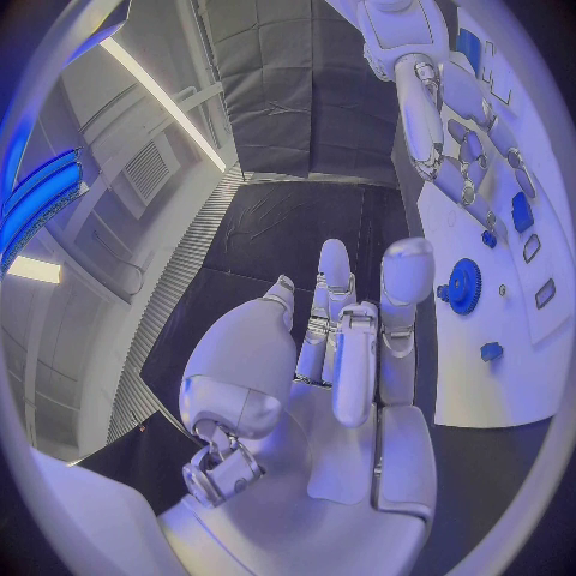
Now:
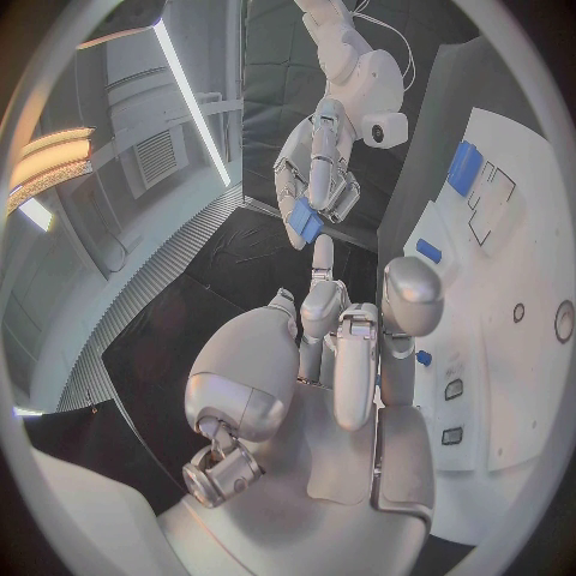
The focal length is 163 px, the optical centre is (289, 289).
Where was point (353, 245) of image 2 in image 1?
[366, 185]
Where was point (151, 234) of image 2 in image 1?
[162, 245]
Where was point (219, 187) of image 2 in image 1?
[216, 176]
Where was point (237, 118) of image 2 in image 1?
[216, 103]
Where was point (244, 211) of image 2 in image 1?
[247, 188]
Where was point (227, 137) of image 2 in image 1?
[211, 126]
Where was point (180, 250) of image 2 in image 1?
[193, 248]
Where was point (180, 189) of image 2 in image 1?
[179, 192]
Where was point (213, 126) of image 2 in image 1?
[195, 120]
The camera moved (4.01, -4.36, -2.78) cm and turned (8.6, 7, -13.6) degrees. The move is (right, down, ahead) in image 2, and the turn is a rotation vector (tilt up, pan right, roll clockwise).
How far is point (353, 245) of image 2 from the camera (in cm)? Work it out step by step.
Match in image 1: (366, 185)
Lens distortion: too large to triangulate
Estimated depth ~ 133.0 cm
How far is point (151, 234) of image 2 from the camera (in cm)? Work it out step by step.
Match in image 1: (162, 245)
Lens distortion: too large to triangulate
Estimated depth ~ 150.2 cm
